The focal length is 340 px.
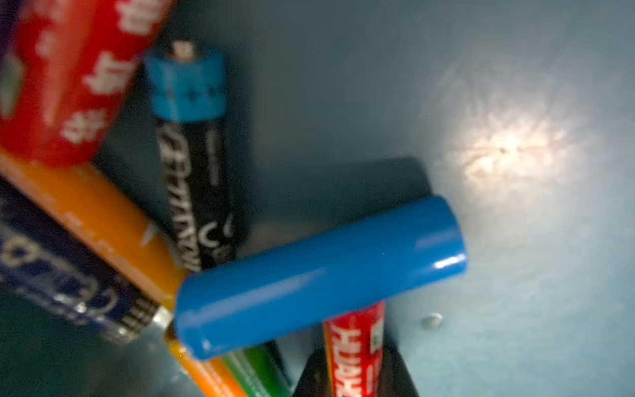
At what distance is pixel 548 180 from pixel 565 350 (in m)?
0.052

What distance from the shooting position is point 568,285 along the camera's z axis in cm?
7.1

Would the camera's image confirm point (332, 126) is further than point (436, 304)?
No

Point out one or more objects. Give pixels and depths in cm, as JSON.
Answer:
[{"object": "blue battery", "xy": [321, 278], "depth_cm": 5.7}, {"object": "orange battery", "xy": [90, 212], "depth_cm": 6.7}, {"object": "slim red battery", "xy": [354, 393], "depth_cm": 8.7}]

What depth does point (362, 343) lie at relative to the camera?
0.075 metres

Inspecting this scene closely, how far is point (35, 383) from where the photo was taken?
80 millimetres

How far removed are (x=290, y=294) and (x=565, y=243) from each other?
0.056 m

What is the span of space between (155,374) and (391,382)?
65 mm

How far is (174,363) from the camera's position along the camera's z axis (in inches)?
4.17

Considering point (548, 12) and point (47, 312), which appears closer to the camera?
point (548, 12)

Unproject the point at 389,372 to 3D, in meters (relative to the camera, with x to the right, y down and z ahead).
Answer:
(0.018, 0.040, 0.084)

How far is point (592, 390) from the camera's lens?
91 mm

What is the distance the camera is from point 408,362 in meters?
0.093

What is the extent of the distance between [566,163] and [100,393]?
4.43 inches

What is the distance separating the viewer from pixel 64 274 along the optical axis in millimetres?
69

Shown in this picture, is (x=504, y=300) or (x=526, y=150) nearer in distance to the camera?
(x=526, y=150)

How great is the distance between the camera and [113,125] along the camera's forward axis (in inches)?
2.58

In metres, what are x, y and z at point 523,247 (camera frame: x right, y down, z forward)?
(0.043, 0.010, 0.067)
